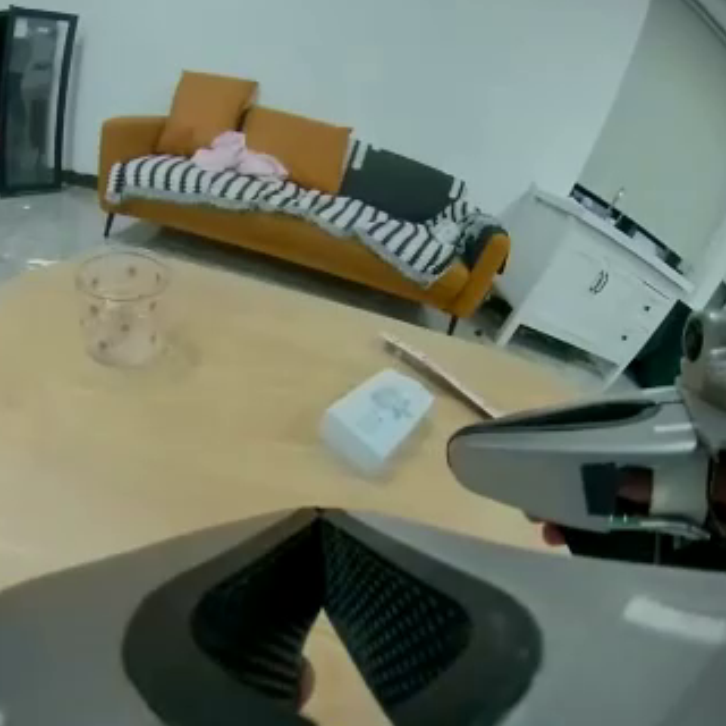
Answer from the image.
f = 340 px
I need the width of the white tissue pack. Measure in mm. 70 mm
